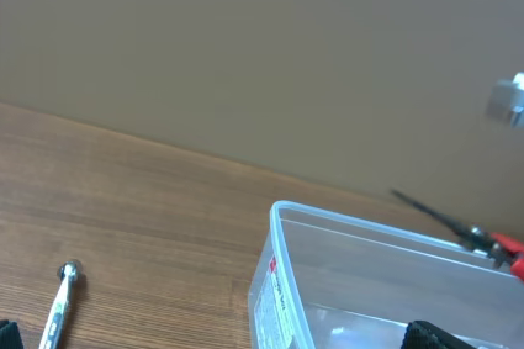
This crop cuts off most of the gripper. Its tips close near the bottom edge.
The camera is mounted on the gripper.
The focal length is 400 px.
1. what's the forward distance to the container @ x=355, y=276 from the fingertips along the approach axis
23.2 centimeters.
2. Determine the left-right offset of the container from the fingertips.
13.0 centimeters right.
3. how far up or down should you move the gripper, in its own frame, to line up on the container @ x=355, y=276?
15.7 centimeters down.
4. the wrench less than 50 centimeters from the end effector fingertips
Yes.
